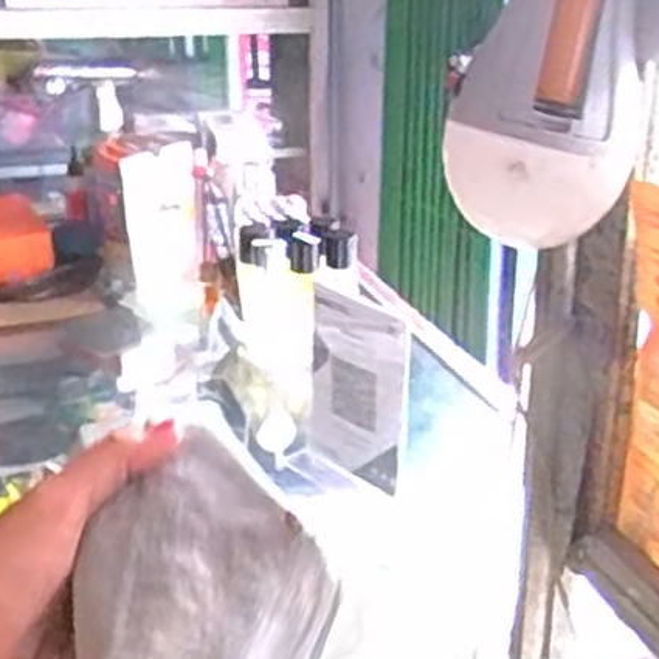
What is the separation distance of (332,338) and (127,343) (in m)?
0.494

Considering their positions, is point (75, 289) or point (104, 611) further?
point (75, 289)

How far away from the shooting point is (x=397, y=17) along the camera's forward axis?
1983 millimetres

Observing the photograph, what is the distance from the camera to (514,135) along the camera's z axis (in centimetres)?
38.7

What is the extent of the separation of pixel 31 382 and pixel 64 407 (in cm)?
5.7

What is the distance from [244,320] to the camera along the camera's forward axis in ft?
3.488

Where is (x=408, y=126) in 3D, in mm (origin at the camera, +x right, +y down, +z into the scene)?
(161, -413, 2022)

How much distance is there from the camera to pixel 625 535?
49.5 centimetres

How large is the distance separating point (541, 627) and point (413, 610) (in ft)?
1.735

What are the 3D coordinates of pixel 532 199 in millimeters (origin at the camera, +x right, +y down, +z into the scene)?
(82, -53, 402)

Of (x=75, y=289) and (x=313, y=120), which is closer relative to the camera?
(x=75, y=289)

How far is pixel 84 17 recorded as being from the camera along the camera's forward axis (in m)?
1.803

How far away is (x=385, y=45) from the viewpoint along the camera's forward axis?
77.23 inches

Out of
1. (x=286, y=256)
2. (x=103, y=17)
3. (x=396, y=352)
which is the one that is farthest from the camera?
(x=103, y=17)

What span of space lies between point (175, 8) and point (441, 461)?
1.160m

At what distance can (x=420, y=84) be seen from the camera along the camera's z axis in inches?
78.37

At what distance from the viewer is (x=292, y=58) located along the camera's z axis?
2.097 m

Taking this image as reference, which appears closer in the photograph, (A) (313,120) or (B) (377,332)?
(B) (377,332)

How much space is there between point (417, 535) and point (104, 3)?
120.5cm

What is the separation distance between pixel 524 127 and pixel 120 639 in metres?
0.233

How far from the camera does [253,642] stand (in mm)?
368

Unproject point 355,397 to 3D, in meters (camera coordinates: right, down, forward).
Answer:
(0.021, 0.053, 0.805)

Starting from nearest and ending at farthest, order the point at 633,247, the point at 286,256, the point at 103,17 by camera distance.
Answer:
the point at 633,247 < the point at 286,256 < the point at 103,17
